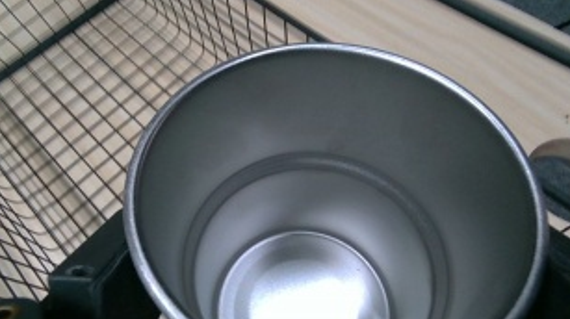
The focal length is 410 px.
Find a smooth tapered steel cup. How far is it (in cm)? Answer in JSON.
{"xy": [336, 223], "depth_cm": 13.2}
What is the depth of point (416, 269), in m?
0.109
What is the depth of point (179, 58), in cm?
26.2
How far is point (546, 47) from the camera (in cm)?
24.1
